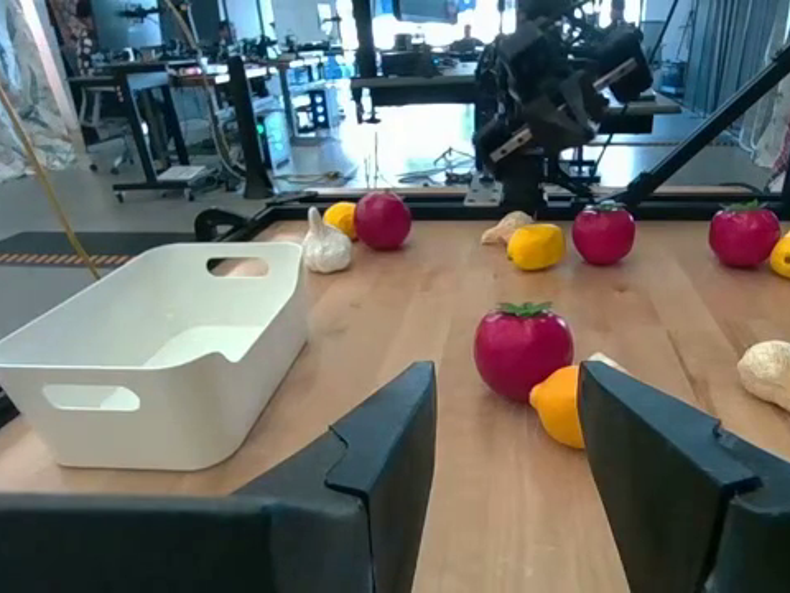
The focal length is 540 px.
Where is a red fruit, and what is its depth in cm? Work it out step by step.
Position in the image: (524, 338)
Edge pixels: (485, 379), (554, 315)
Size in pixels = √((554 - 485)² + (379 - 315)²) = 94 px
Actual size ≈ 6.4 cm
Distance from the camera = focal length × actual size / size in pixels = 540 × 6.4 / 94 = 36.8 cm
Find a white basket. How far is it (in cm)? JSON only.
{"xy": [139, 376], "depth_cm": 29.0}
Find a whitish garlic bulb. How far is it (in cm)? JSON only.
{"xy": [776, 378], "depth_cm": 35.3}
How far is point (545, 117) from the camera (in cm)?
52.8
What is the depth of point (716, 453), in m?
0.067
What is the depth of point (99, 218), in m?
3.783
